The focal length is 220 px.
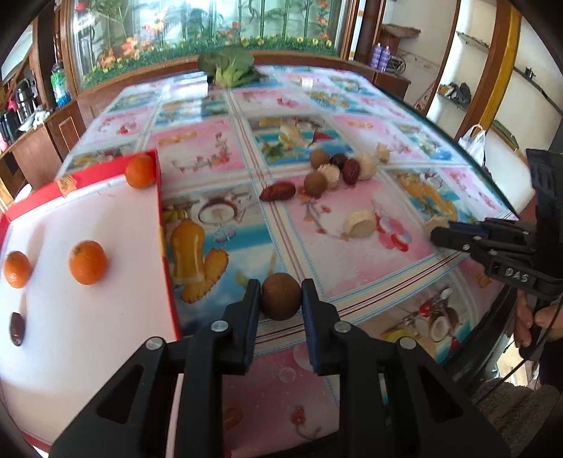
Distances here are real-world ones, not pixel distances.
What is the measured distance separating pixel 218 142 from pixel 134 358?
0.248m

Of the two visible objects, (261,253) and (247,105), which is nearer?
(261,253)

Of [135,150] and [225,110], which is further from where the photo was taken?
[225,110]

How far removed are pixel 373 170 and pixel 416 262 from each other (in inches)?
4.24

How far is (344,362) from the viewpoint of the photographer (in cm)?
6.4

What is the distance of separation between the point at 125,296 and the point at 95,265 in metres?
0.031

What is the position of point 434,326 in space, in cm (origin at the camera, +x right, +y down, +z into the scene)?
(12.1, 7.3, 12.5)

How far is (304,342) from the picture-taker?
0.394 ft

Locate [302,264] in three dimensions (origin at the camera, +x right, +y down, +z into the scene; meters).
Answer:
(0.017, 0.023, 0.155)

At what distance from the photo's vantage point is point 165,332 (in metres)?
0.109

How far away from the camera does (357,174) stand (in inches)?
8.24

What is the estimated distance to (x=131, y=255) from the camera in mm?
137

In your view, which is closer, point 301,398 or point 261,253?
point 301,398

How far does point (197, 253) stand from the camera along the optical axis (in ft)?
0.501

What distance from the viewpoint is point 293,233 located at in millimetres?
172

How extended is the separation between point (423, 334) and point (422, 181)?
0.209 metres

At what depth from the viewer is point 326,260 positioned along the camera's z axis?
159 millimetres
